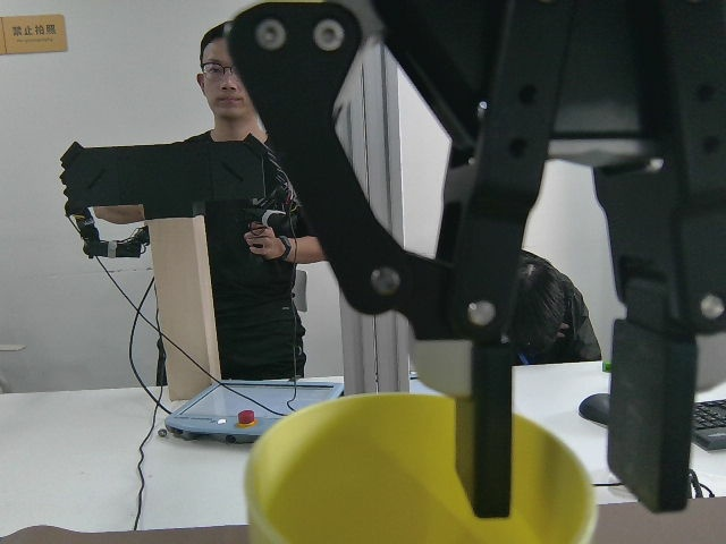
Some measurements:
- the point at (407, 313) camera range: 4.7 inches
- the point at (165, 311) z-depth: 44.3 inches
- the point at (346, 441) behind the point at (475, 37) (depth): 1.3 inches
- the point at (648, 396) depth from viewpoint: 5.1 inches
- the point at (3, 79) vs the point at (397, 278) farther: The point at (3, 79)
